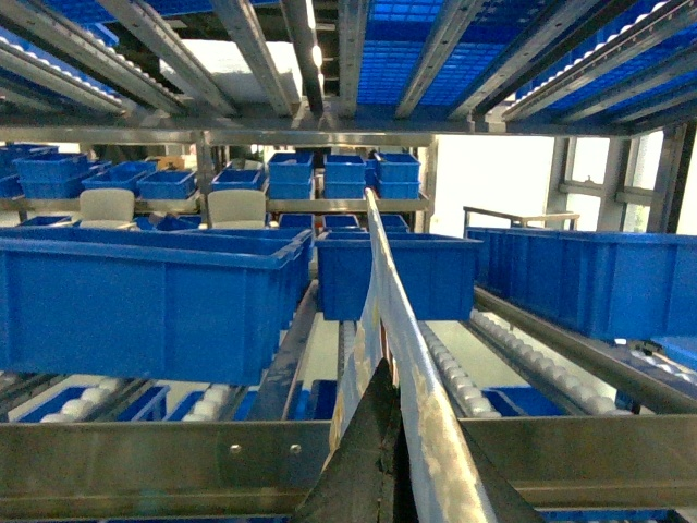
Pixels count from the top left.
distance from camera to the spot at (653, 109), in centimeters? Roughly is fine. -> about 106 cm
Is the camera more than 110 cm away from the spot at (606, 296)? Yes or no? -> no
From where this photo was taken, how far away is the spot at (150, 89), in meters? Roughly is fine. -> about 0.96 m
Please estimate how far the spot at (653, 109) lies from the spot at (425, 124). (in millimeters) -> about 547 mm
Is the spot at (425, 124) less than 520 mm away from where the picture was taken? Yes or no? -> no
